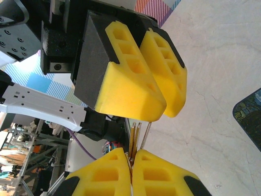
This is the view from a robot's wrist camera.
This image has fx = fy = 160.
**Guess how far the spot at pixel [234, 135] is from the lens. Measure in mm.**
About 255 mm.

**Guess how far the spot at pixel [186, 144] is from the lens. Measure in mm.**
About 322 mm.

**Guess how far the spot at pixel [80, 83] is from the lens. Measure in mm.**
About 109 mm.

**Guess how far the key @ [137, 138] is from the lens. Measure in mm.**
About 90 mm.

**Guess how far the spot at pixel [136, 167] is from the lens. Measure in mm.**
About 69 mm.

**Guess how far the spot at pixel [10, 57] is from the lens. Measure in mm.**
About 217 mm.

